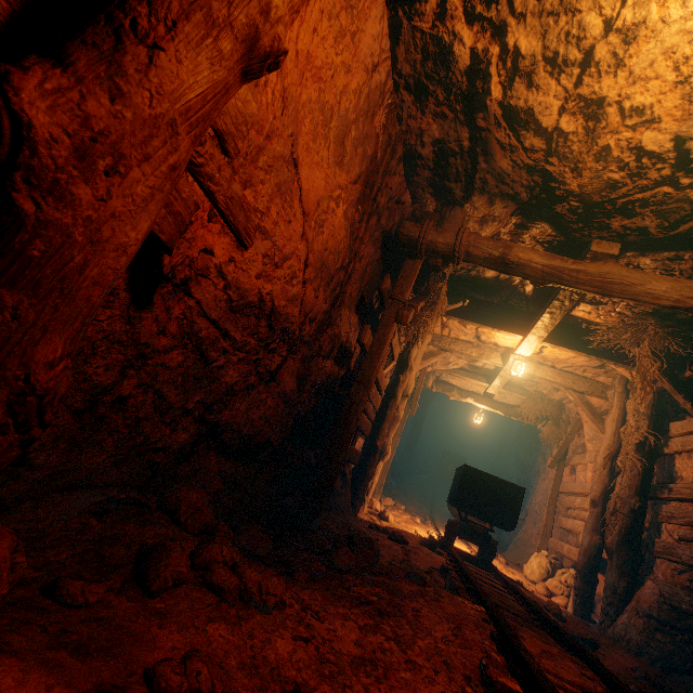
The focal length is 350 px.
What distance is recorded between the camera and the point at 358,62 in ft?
10.2

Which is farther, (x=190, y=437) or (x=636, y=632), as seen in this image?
(x=636, y=632)

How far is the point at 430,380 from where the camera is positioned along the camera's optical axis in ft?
34.2

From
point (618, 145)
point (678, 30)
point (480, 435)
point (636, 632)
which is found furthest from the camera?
point (480, 435)

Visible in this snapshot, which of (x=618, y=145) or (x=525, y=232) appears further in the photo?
(x=525, y=232)

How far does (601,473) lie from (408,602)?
607cm

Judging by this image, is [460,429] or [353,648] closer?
[353,648]

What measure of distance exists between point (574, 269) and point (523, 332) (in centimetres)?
267

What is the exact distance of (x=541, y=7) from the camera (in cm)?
264

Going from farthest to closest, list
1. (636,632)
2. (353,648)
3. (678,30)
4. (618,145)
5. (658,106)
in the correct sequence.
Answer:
(636,632) > (618,145) > (658,106) > (678,30) > (353,648)

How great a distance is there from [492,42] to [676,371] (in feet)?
17.9

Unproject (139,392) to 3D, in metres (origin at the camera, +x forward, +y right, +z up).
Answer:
(2.08, -1.24, -0.28)

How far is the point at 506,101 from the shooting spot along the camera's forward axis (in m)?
3.27

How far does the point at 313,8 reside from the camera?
240cm

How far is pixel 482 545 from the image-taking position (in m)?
5.87

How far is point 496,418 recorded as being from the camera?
1977cm

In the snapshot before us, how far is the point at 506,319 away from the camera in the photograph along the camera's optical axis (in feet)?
21.7

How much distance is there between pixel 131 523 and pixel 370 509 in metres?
6.47

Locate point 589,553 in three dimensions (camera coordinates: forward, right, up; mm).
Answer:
(6133, 4303, -3670)

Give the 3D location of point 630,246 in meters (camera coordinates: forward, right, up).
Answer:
(4.15, 3.41, 1.20)

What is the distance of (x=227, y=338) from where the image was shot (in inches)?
103

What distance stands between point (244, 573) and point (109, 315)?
4.69ft

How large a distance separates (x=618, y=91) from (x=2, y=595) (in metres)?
4.60
